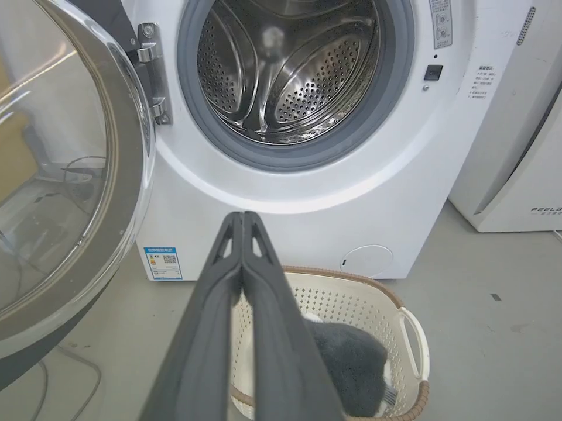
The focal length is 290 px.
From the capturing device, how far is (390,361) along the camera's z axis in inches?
18.53

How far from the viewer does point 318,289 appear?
1.871 feet

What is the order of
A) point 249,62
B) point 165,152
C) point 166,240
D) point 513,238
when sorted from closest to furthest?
point 165,152
point 166,240
point 249,62
point 513,238

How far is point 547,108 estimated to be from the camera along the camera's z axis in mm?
671

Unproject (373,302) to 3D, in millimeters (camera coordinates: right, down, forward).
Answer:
(163, 164, 538)

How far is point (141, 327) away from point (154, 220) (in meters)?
0.244

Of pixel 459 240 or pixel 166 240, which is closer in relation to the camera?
pixel 166 240

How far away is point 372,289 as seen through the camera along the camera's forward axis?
53.8 centimetres

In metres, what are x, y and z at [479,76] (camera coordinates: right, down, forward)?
(0.284, -0.193, 0.428)

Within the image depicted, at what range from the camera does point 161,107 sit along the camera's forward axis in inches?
16.19

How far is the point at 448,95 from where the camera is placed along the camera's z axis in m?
0.454

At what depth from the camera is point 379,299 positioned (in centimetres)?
53.2

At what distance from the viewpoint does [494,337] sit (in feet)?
2.088

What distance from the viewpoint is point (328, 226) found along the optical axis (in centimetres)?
58.2

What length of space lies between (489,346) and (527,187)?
42.4 centimetres

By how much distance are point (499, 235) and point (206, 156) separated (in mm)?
884

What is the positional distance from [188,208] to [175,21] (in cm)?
30.3

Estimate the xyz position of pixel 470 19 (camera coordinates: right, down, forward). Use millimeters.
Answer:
(251, -253, 386)

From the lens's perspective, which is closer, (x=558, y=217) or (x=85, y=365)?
(x=85, y=365)

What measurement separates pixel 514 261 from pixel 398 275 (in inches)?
14.68

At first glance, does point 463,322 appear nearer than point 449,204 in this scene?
Yes

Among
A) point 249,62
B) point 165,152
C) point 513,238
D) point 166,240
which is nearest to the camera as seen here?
point 165,152

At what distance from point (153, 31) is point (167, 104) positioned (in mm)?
100
